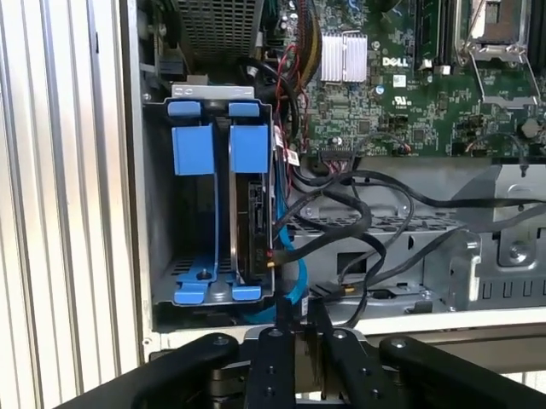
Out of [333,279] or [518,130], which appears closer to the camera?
[333,279]

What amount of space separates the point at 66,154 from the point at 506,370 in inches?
15.36

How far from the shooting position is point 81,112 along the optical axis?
31.5cm

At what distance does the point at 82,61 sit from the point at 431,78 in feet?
1.10

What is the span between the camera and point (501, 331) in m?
0.21

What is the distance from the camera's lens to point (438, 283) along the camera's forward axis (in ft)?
0.82

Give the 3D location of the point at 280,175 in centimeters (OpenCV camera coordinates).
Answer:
(0.6, -2.6, 26.1)

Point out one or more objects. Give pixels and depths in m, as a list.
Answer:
- disk [253, 221]: 0.198 m
- circuit board [384, 101]: 0.334 m

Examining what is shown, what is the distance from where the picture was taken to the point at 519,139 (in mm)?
356

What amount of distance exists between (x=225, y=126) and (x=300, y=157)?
0.480ft

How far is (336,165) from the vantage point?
33.0cm

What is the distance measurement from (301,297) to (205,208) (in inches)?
6.32

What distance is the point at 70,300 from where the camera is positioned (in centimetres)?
33.0

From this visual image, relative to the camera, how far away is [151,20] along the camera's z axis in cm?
18.9

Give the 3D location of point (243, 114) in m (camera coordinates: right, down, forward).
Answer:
(-0.015, -0.051, 0.182)

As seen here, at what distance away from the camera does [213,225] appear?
32.7cm

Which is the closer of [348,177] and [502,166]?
[502,166]

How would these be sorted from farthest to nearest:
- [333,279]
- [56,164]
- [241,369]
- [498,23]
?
[498,23] > [56,164] > [333,279] > [241,369]
